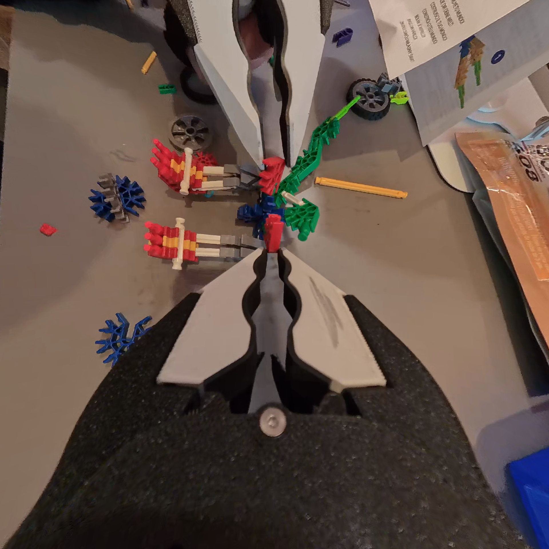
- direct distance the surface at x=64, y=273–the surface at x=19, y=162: 101 millimetres
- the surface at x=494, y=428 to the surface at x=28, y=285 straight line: 360 millimetres
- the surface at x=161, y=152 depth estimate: 157 millimetres
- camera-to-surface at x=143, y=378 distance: 64 millimetres
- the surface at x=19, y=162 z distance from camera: 181 millimetres
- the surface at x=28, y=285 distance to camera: 161 millimetres
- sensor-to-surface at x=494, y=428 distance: 178 millimetres
